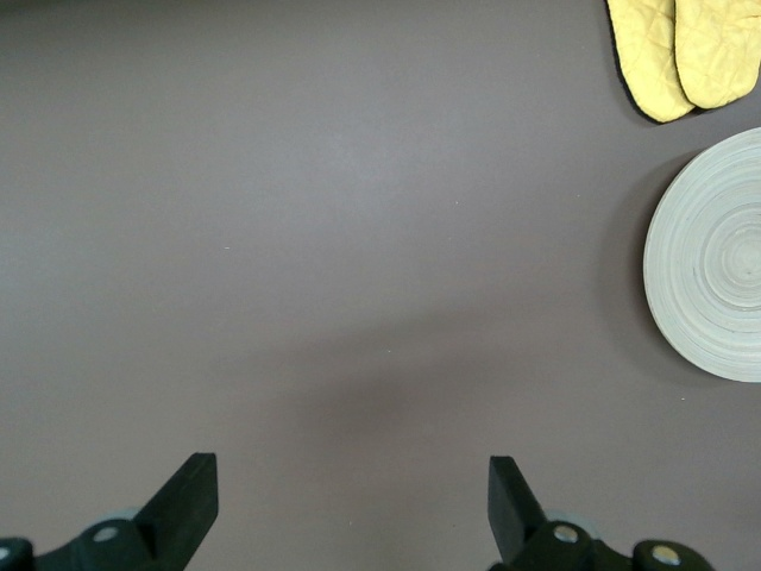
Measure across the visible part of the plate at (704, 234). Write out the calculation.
Physical span: about 25.8 cm
Edge pixels: (702, 154), (702, 368)
Span in pixels = 368 - 154 = 214 px
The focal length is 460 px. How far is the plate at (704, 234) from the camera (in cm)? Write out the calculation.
Distance = focal length * physical span / span in pixels = 460 * 25.8 / 214 = 55.5 cm
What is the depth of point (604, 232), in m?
0.556
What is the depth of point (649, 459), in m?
0.594
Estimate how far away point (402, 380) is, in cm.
57.4
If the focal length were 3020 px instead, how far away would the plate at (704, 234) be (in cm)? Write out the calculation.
Distance = focal length * physical span / span in pixels = 3020 * 25.8 / 214 = 364.1 cm
